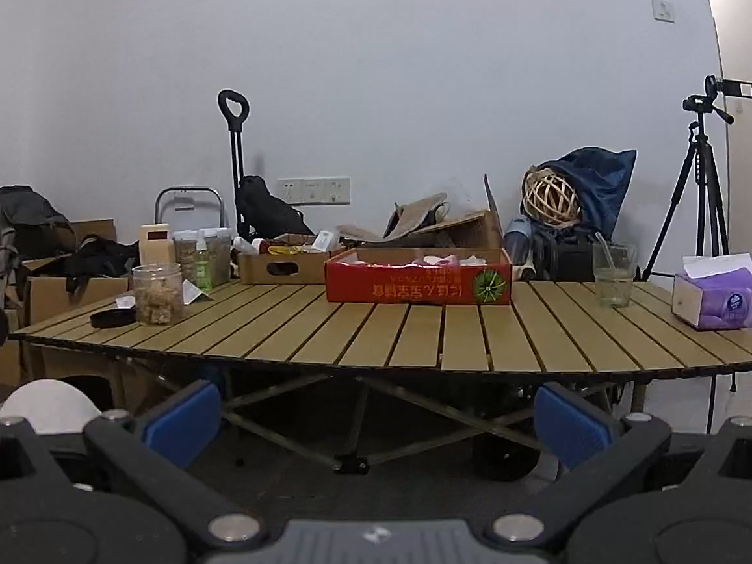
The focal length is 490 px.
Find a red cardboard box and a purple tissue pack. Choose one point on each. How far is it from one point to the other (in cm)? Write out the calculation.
Red cardboard box: at (390, 279), depth ≈ 82.3 cm
Purple tissue pack: at (726, 300), depth ≈ 56.8 cm
Offset in the image plane ≈ 48.4 cm
Depth offset = 82.3 - 56.8 = 25.5 cm
Distance = sqrt(offset in the image plane^2 + depth offset^2) = sqrt(48.4^2 + 25.5^2) = 54.7 cm
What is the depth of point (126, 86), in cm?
163.9
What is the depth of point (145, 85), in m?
1.630
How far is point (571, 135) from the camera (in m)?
1.473
